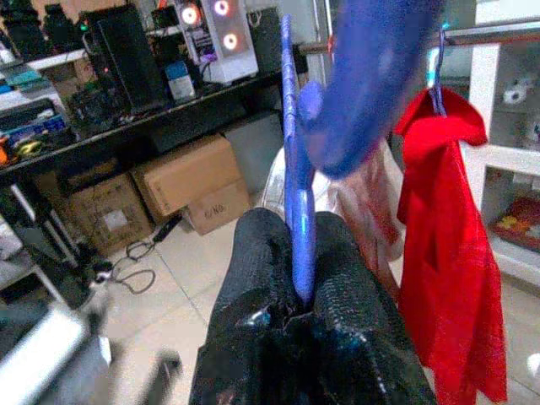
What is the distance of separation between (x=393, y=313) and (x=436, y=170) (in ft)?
1.240

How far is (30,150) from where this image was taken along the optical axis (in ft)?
4.141

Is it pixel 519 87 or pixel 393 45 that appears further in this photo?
pixel 519 87

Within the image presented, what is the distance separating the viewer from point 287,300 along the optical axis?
2.53 inches

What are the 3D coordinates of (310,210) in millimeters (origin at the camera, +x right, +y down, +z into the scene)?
(9, 3, 74)

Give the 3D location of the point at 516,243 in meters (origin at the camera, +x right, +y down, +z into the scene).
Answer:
(0.780, 0.141, 1.076)

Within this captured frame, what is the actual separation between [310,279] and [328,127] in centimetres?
2.9

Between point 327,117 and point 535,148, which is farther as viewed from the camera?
point 535,148

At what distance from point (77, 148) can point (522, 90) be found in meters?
1.364

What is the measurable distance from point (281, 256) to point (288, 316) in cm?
1.3

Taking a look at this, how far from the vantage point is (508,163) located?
36.38 inches

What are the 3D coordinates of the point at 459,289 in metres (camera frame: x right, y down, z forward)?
(0.206, 0.099, 0.369)

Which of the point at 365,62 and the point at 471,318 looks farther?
the point at 471,318

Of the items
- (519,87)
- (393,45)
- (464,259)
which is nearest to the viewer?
(393,45)

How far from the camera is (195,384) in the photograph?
0.188 feet

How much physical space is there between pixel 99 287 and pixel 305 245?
170.2 centimetres

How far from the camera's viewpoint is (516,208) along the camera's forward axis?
1068mm

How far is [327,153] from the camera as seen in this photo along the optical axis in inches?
2.55

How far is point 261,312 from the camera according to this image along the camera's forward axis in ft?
0.197

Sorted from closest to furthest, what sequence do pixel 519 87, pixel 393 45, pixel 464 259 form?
pixel 393 45
pixel 464 259
pixel 519 87

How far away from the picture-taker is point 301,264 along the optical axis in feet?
0.223

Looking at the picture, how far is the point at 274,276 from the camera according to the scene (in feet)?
0.220

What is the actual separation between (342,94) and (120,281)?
1672 mm
